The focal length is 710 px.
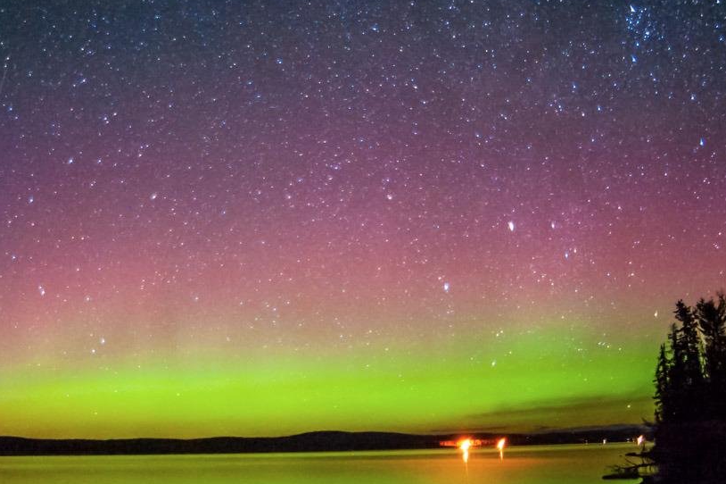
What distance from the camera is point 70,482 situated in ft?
237

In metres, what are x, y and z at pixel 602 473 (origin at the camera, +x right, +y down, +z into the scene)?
(19.83, 19.45, 60.72)

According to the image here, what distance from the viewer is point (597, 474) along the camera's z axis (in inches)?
2374

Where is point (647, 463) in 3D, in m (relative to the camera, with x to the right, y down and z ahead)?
(21.00, 16.51, 54.36)

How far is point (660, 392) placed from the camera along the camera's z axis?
268 ft

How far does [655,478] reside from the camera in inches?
1312

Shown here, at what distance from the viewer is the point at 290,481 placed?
2597 inches

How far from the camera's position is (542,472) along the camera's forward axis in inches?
2677

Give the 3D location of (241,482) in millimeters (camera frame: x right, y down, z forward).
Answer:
(-11845, 23389, 67219)

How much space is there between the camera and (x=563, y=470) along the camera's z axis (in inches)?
2812

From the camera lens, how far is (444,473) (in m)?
76.4

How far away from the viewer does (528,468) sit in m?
80.5
